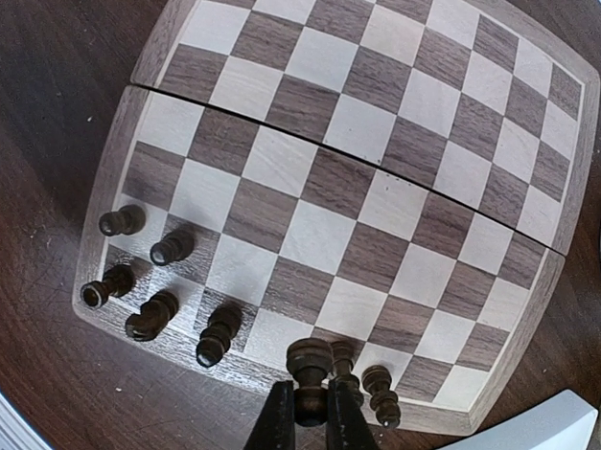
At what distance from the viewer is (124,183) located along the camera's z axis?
157 millimetres

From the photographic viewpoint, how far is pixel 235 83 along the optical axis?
0.499ft

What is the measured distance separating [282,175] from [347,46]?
3.02 inches

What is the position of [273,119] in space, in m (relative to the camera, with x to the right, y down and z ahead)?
(-0.013, -0.052, 0.154)

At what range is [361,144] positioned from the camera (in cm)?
15.6

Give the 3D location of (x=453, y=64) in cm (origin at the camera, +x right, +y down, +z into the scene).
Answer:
(8.5, -8.9, 15.1)

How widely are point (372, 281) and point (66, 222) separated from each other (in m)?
0.202

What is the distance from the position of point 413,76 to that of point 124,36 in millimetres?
186

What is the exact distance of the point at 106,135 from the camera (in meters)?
0.179

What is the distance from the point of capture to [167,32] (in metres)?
0.148

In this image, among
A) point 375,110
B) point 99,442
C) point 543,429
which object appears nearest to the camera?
point 375,110

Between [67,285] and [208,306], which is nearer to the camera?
[208,306]

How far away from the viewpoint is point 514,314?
16.7 centimetres

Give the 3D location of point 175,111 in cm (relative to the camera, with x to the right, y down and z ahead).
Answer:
(-6.5, -5.9, 15.3)

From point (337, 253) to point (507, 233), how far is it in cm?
10.1

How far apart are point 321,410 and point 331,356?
0.078ft

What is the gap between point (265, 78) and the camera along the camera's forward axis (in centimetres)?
15.2

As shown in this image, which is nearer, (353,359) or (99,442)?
(353,359)

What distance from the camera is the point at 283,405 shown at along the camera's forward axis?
0.247 ft

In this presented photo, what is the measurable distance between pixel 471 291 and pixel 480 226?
0.037 metres

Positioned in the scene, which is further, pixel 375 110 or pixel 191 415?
pixel 191 415

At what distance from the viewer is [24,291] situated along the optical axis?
19.0 cm

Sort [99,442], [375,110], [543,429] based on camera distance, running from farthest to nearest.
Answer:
[99,442] > [543,429] > [375,110]
